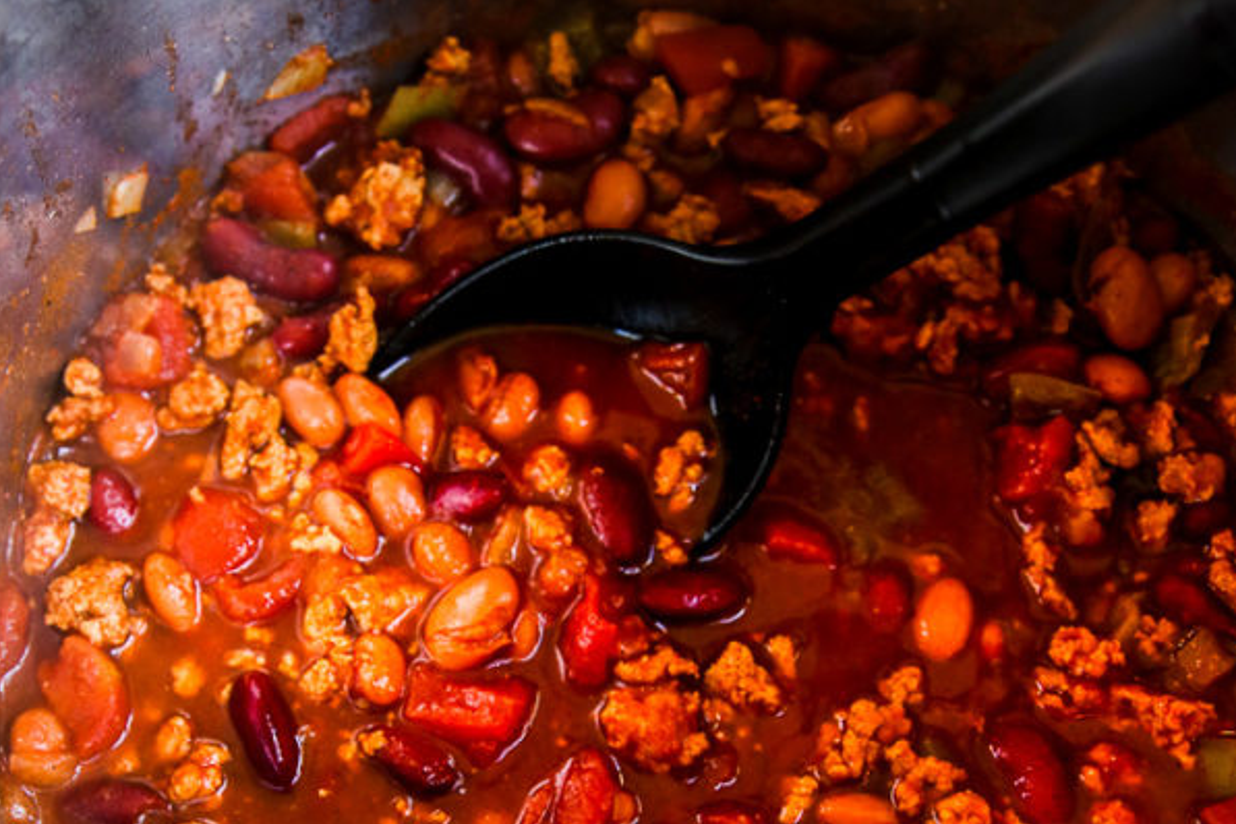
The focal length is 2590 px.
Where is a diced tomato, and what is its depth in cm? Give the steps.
Position in the image: (468, 709)
Opposite edges: (406, 696), (526, 721)
Apparent size = sqrt((526 - 406)^2 + (721 - 696)^2) = 123 px
Actual size ≈ 1.5 cm
Distance from the camera = focal length * actual size / apparent size = 2590 * 1.5 / 123 = 31.6 cm
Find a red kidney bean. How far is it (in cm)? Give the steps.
Position in the image: (268, 263)
Opposite edges: (199, 234), (336, 288)
Apparent size = sqrt((336 - 199)^2 + (288 - 234)^2) = 147 px
Actual size ≈ 2.0 cm
Distance from the camera = focal length * actual size / apparent size = 2590 * 2.0 / 147 = 35.2 cm
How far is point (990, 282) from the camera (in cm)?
35.1
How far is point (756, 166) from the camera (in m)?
0.356
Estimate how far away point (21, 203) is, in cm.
32.5
